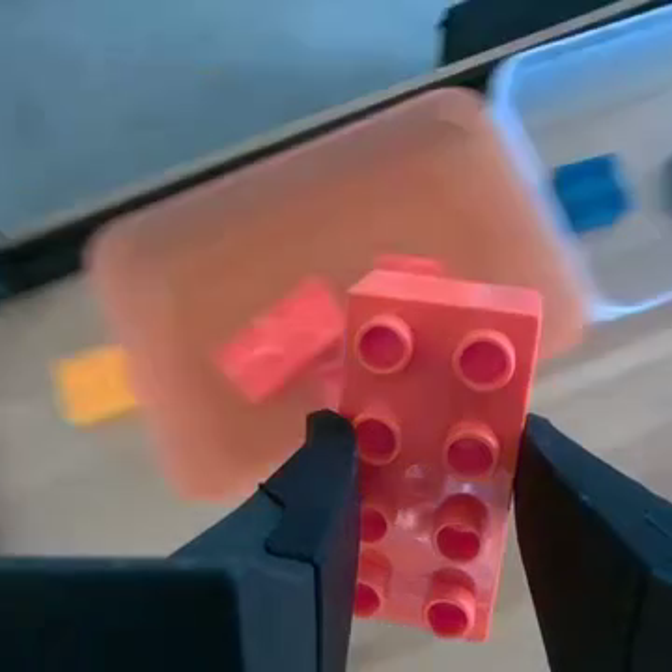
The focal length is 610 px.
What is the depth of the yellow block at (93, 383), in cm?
30.1
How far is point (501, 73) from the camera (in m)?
0.272
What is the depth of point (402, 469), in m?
0.104
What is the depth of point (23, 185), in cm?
117.4
